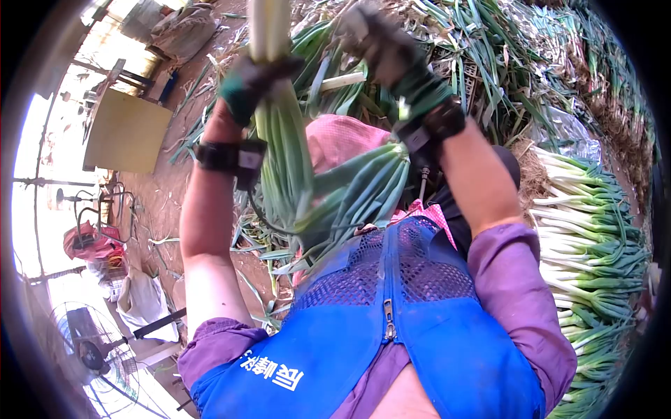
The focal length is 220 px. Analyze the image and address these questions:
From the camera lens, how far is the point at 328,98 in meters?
0.581

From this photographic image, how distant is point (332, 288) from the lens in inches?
9.37

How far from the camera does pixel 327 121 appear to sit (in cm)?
43.9

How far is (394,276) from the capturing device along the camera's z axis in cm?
22.3

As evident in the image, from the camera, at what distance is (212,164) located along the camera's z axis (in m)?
0.228

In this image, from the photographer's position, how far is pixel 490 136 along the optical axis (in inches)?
29.90

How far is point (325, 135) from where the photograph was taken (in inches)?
16.95

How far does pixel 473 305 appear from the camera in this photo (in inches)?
7.15

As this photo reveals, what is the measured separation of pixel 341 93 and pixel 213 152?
1.574 ft

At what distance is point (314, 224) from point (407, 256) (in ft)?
0.664

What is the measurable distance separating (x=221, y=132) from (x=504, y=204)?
375 mm

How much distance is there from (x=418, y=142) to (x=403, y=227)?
0.645 ft

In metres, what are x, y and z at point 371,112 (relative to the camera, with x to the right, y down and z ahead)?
(0.101, -0.326, 0.625)

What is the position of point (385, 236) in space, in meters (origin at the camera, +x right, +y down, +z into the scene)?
(0.080, 0.038, 0.372)

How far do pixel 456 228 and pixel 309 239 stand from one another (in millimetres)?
323

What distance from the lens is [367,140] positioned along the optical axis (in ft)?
1.599

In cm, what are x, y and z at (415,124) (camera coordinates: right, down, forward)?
(8.8, -10.5, 22.3)
